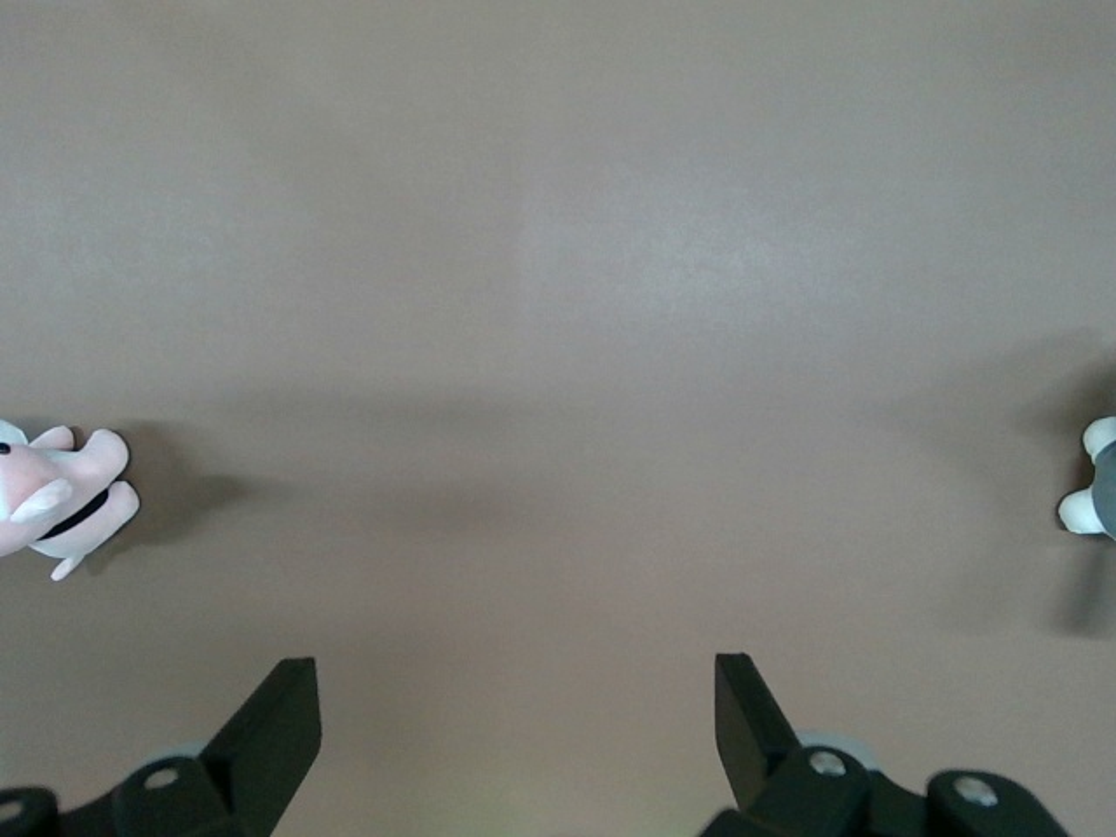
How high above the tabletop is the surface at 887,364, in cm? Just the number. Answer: 0.0
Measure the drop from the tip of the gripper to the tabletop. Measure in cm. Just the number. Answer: 47.7
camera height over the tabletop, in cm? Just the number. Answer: 62.9
